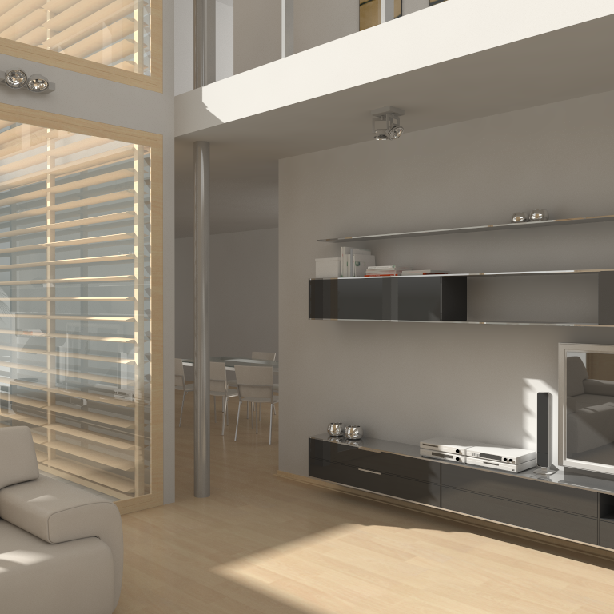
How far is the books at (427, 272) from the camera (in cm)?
480.4
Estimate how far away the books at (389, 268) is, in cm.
501.6
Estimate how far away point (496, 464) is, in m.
4.41
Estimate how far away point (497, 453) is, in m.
4.40
